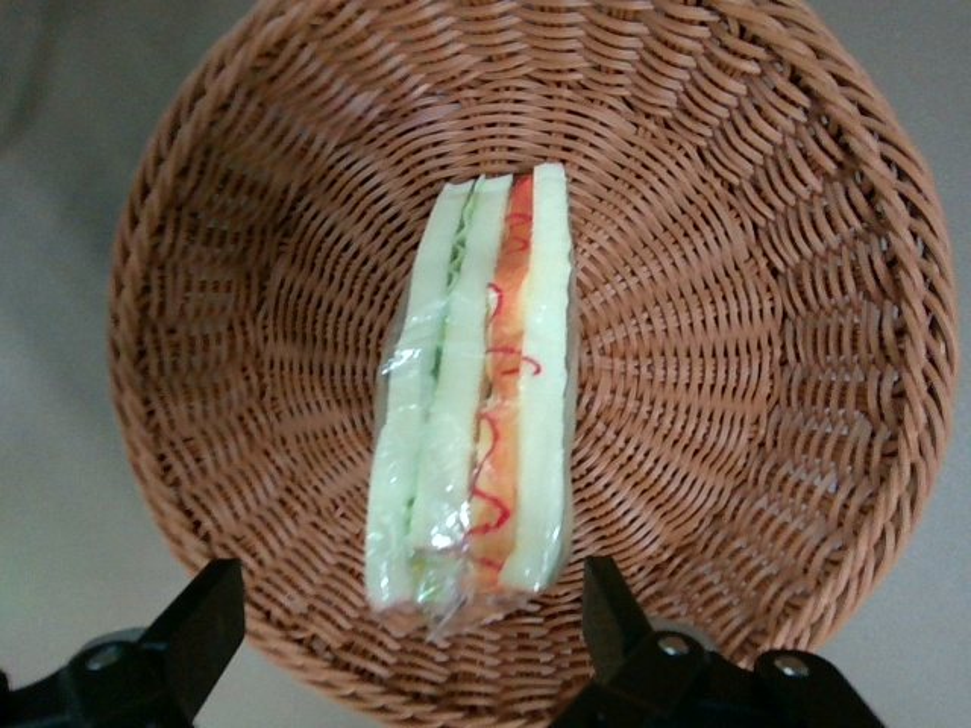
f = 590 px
Estimate the distance from the camera to the sandwich at (478, 395). Give it in inches. Answer in a sentence.

The image puts the sandwich at (478, 395) at a depth of 6.4 in.

From the tips of the fingers, how far is it to the basket at (729, 304) (inches)? Answer in a sentence.

The gap between the jaw tips and the basket at (729, 304) is about 5.8 in.

From the jaws, how far left or right is the sandwich at (478, 395) (inches)? Answer in a sentence.

The side offset from the fingertips to the sandwich at (478, 395) works out to 0.4 in to the right.

